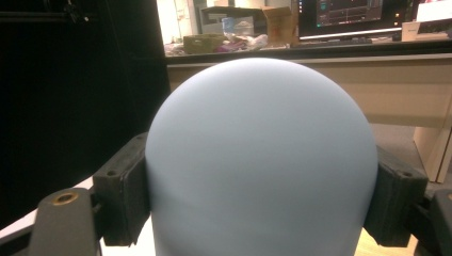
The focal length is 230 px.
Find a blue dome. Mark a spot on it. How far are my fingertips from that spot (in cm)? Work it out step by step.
Where the fingertips would meet: pixel (244, 141), depth ≈ 11.2 cm
Blue dome: pixel (261, 160), depth ≈ 6.5 cm
Ahead = object depth - fingertip depth = 6.5 - 11.2 = -4.7 cm
Right of the fingertips ≈ 0.1 cm
Down from the fingertips ≈ 0.3 cm
Straight-line distance = √(ahead² + right² + down²) = √((-4.7)² + 0.1² + 0.3²) = 4.7 cm
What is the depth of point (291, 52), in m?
1.042
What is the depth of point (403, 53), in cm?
74.9
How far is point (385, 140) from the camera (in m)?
1.827
